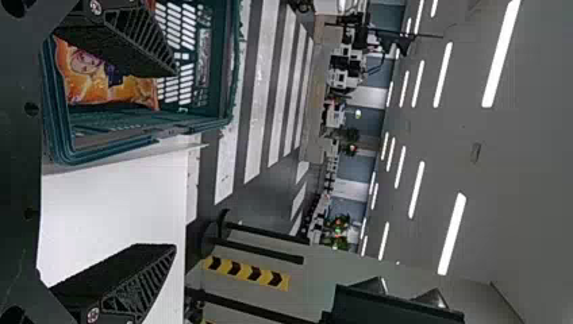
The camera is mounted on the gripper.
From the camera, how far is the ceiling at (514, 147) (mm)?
Approximately 2885mm.
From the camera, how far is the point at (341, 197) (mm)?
Approximately 12687mm.
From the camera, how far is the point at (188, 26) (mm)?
Approximately 454mm.
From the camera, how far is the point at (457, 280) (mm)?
Approximately 2838mm.
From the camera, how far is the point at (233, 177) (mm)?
Approximately 3022mm.
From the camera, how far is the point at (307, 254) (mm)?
Approximately 2981mm.
